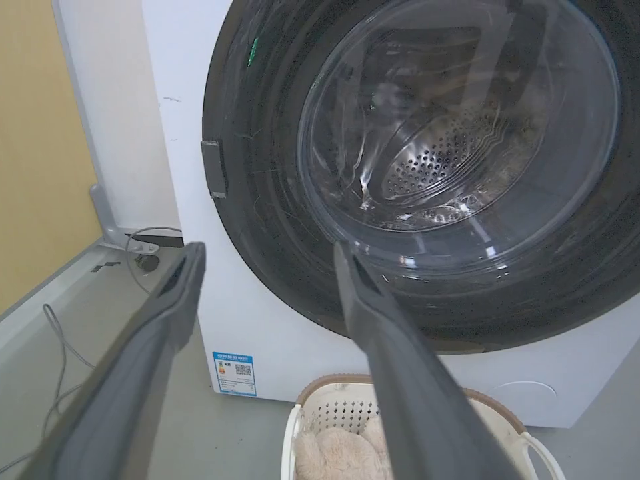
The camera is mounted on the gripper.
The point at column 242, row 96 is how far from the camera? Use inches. Approximately 12.0 inches.
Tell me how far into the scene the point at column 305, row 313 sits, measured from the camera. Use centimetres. 42.7 centimetres from the camera.
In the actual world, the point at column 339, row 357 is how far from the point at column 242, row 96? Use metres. The distance is about 0.395 metres.
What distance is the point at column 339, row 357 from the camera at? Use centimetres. About 51.2 centimetres.
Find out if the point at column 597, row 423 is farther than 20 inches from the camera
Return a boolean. True
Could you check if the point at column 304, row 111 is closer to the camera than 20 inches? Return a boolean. True
